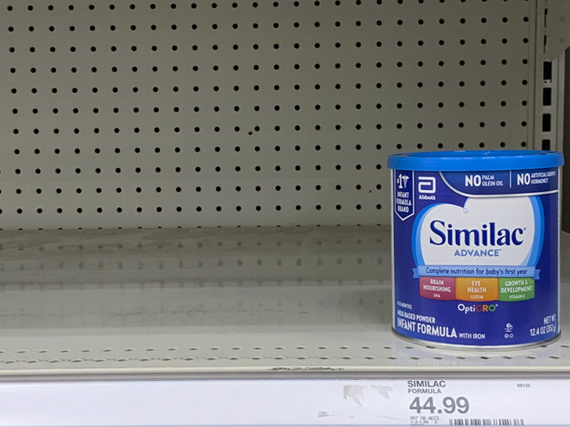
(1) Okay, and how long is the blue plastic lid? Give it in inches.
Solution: around 4.1 inches
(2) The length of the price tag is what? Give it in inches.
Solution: around 2.9 inches
